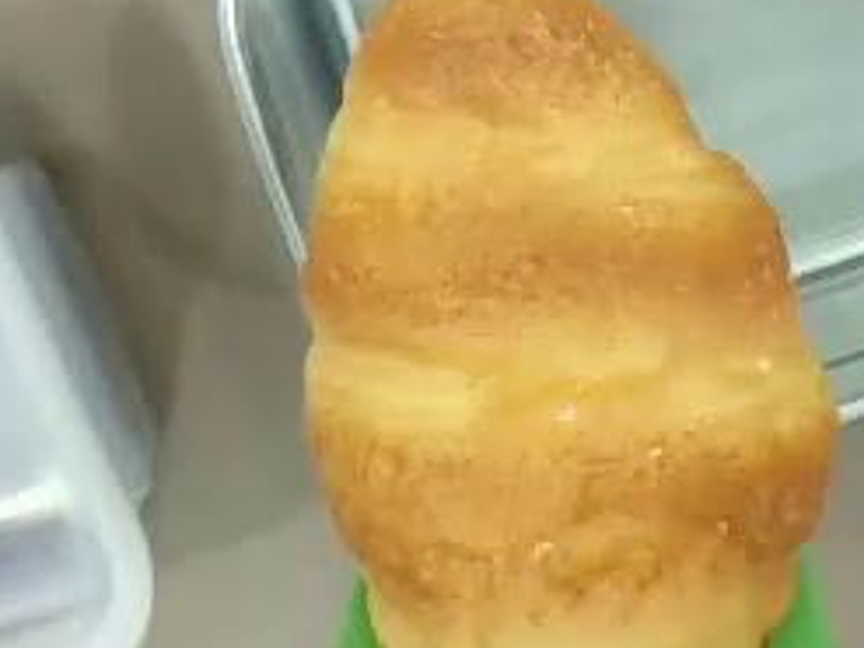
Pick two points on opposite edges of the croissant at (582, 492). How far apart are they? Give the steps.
Real size: about 4.6 cm
Opposite edges: (328, 496), (828, 489)
Size in the image = sqrt((828 - 328)^2 + (496 - 489)^2) = 500 px
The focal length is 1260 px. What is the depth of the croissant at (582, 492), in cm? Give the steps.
Distance = focal length * real size / size in the image = 1260 * 4.6 / 500 = 11.6 cm
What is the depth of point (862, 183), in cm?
27.5
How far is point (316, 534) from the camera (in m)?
0.293
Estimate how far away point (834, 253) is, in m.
0.277
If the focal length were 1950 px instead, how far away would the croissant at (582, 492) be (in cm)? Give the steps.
Distance = focal length * real size / size in the image = 1950 * 4.6 / 500 = 17.9 cm
